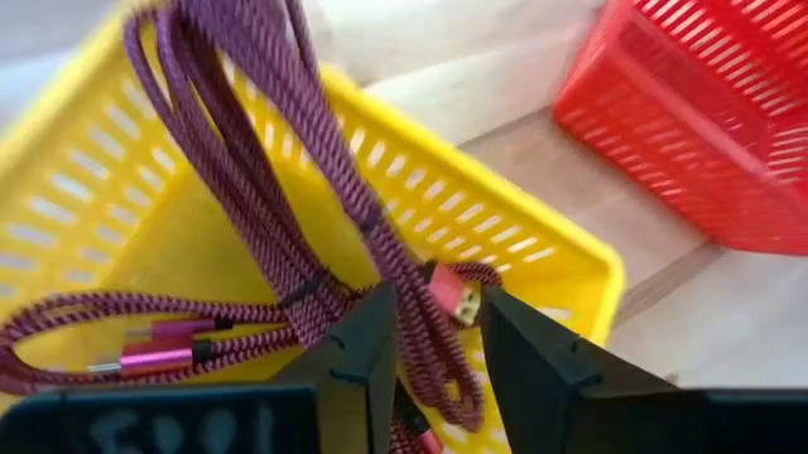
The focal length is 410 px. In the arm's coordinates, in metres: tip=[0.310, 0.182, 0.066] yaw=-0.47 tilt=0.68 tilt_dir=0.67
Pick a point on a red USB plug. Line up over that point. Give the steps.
Red USB plug: at (452, 293)
Spot straight below the gripper: (421, 306)
Gap right in the image ~ 0.012 m
Gap up in the image ~ 0.005 m
Image right, in the arm's axes = (cos(yaw), sin(yaw)) = (cos(-0.47), sin(-0.47)) = (0.892, -0.453)
Image up, in the arm's axes = (-sin(yaw), cos(yaw)) = (0.453, 0.892)
Move = gap right * image right + gap up * image up = 0.012 * (0.892, -0.453) + 0.005 * (0.453, 0.892) = (0.013, -0.001) m
Target = tip + move = (0.310, 0.182) + (0.013, -0.001) = (0.323, 0.181) m
Length of the move = sqrt(0.013**2 + (-0.001)**2) = 0.013 m
Lined up before moving (within 0.02 m)? 0.013 < 0.02, so yes
